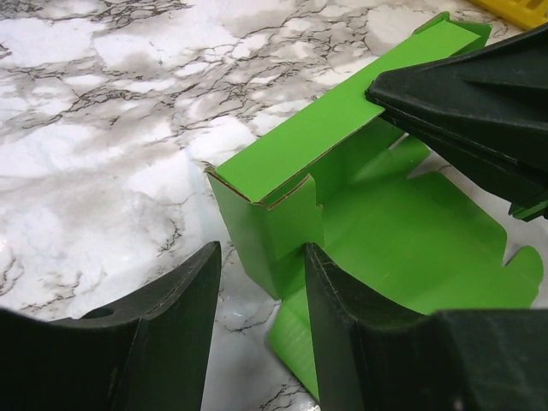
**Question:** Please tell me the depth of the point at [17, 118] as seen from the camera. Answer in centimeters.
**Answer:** 19.1 centimeters.

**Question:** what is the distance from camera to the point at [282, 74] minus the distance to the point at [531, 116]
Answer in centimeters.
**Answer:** 11.5 centimeters.

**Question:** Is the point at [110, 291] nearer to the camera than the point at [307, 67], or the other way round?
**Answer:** The point at [110, 291].

